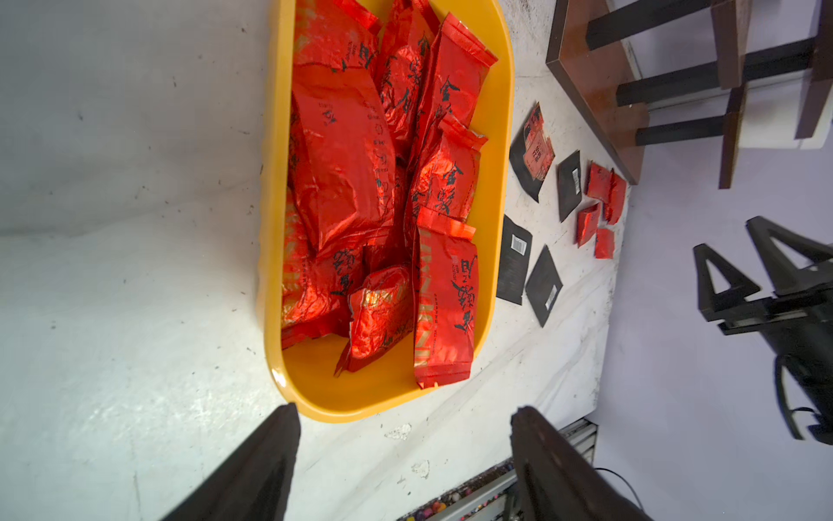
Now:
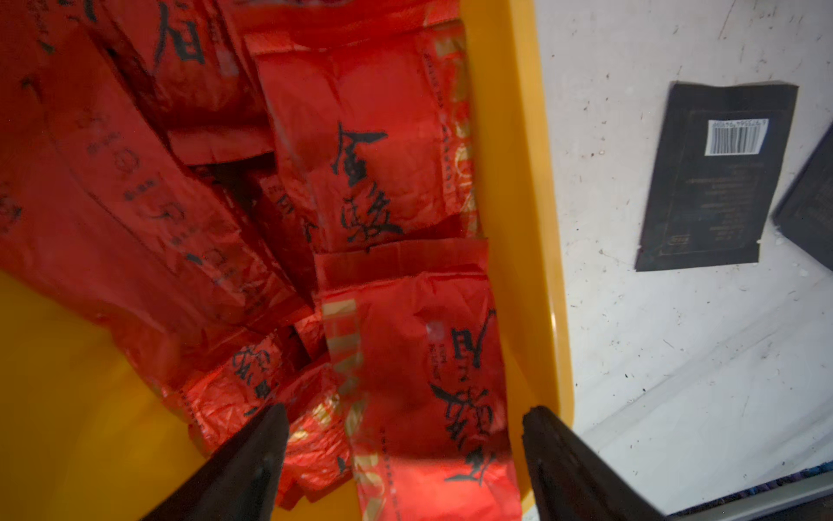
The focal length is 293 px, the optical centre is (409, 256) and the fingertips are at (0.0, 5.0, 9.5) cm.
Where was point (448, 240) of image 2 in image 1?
[463, 225]
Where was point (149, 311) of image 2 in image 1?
[357, 195]
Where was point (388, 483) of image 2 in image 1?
[435, 322]
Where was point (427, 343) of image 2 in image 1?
[453, 262]
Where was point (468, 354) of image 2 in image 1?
[466, 271]
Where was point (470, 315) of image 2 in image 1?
[467, 256]
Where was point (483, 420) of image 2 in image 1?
[470, 299]
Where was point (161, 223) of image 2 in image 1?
[378, 160]
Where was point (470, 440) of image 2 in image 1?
[465, 307]
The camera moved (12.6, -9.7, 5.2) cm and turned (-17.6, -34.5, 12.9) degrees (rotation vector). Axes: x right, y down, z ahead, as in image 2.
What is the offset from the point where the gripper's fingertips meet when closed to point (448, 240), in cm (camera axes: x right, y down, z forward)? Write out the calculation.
In image 1: (463, 225)
Lens distortion: small
With the camera's turn undone = (463, 225) rotated by (17.6, 34.5, -12.9) degrees = (696, 46)
Disparity in x = 696 - 448 = 248 px
Pixels from centre = 696 - 409 = 287 px
Depth = (focal length * move right - pixels from centre * move ahead) / disparity = (293 * 12.6 - 287 * 5.2) / 248 = (3691.8 - 1492.4) / 248 = 2199.4 / 248 = 8.9 cm
Right of the camera = (x - centre x) * depth / focal length = (448 - 409) * 8.9 / 293 = 1.2 cm
Down from the camera = (y - centre y) * depth / focal length = (240 - 256) * 8.9 / 293 = -0.5 cm
From the fingertips = (right, down, depth) - fingertips = (1.2, -0.5, 8.9) - (0.0, 5.0, 9.5) = (1.2, -5.5, -0.6) cm
Between the fingers? no
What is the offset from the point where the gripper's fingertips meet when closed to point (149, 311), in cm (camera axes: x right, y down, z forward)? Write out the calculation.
In image 1: (357, 195)
Lens distortion: small
With the camera's turn undone = (357, 195) rotated by (17.6, 34.5, -12.9) degrees = (519, 75)
Disparity in x = 519 - 149 = 370 px
Pixels from centre = 519 - 409 = 110 px
Depth = (focal length * move right - pixels from centre * move ahead) / disparity = (293 * 12.6 - 110 * 5.2) / 370 = (3691.8 - 572) / 370 = 3119.8 / 370 = 8.4 cm
Right of the camera = (x - centre x) * depth / focal length = (149 - 409) * 8.4 / 293 = -7.5 cm
Down from the camera = (y - centre y) * depth / focal length = (311 - 256) * 8.4 / 293 = 1.6 cm
From the fingertips = (right, down, depth) - fingertips = (-7.5, 1.6, 8.4) - (0.0, 5.0, 9.5) = (-7.5, -3.4, -1.1) cm
Between the fingers? no
